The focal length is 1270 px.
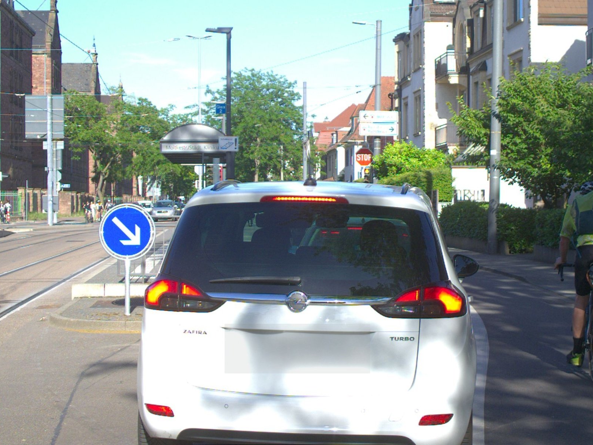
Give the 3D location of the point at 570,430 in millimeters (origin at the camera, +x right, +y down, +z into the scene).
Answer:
(1907, 1437, 8870)

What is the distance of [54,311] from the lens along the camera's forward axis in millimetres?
16972

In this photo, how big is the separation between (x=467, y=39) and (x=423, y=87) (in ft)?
17.9

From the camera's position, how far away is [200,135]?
31406 millimetres

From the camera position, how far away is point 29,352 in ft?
41.7

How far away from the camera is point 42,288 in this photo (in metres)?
21.8

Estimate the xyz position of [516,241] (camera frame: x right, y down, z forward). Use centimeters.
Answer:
(592, 51, 3419)

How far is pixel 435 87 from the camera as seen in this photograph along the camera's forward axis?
67.3 meters

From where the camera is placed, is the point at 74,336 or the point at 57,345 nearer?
the point at 57,345

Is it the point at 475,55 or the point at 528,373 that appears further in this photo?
the point at 475,55

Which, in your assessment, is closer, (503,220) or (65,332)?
(65,332)

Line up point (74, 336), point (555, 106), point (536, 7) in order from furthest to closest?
point (536, 7) → point (555, 106) → point (74, 336)

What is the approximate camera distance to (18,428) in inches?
332

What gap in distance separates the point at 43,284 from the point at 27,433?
14.7 m

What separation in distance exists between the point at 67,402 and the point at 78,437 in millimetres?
1518

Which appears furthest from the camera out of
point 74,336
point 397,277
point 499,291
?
point 499,291

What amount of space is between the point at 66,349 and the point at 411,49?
64.4m

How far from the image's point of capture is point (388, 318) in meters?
6.23

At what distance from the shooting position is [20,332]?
1463 centimetres

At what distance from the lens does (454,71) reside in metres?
65.2

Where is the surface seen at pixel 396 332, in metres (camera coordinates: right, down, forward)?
(0.49, 0.53, 6.19)

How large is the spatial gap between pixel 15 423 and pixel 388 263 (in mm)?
3603

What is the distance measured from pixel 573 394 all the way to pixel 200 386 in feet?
17.4
